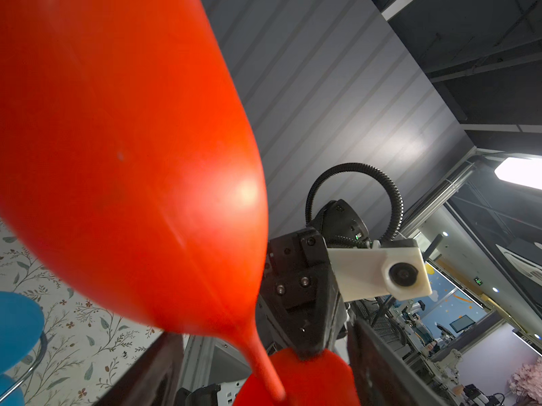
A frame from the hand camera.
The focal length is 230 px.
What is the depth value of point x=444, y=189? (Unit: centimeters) Roughly 64.9 centimeters.
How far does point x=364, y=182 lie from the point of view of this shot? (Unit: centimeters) Roughly 65.3 centimeters.
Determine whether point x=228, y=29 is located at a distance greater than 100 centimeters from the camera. No.
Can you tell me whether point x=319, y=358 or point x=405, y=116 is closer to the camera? Point x=319, y=358.
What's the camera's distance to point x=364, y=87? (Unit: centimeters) Roughly 57.4 centimeters.
